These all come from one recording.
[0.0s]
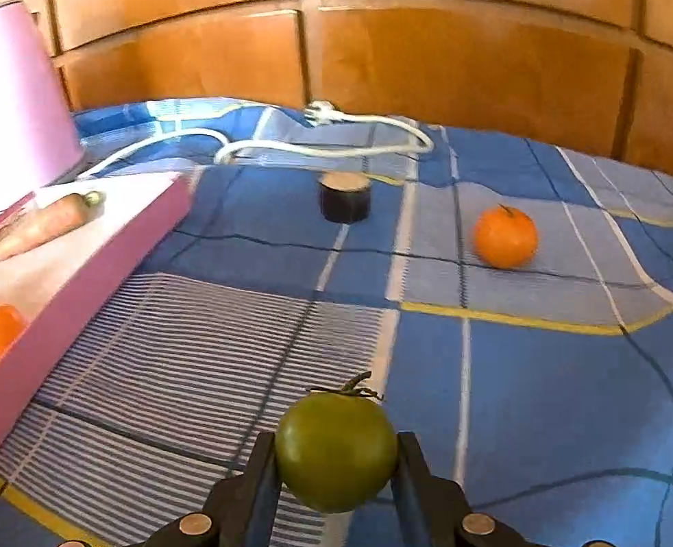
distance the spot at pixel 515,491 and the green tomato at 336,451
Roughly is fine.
78 mm.
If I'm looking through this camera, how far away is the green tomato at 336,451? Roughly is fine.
96 mm.
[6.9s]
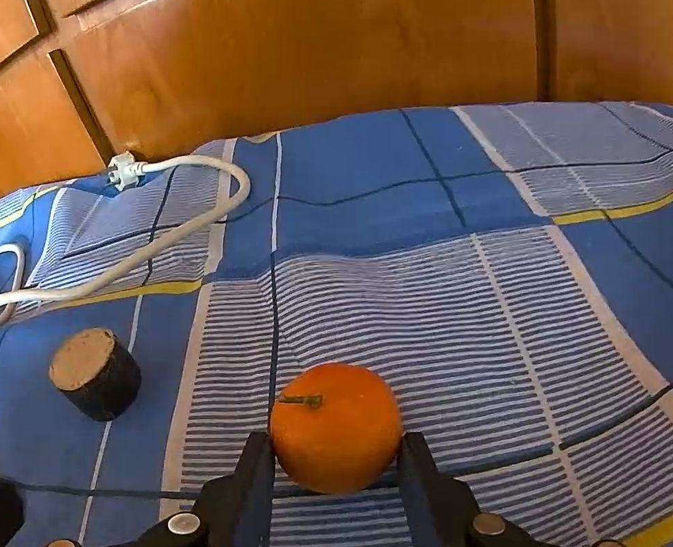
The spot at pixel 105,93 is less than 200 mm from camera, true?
No.
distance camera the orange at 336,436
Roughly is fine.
103 mm.
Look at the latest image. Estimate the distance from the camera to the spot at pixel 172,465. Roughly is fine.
135 mm.
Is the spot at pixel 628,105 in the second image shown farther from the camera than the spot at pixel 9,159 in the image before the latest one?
No.
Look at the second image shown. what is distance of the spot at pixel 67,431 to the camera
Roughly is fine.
153 mm.
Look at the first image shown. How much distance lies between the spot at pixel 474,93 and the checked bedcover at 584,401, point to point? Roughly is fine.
397 mm.
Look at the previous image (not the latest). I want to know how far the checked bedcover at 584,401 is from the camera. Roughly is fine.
157 mm.
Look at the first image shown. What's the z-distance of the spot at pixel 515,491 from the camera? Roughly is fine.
126 mm.
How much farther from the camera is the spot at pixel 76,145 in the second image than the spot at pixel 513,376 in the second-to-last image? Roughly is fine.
150 mm.
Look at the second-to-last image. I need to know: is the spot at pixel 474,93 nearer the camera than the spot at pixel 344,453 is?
No.
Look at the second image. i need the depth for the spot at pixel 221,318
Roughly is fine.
185 mm.
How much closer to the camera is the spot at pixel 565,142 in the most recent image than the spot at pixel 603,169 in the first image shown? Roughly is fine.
143 mm.
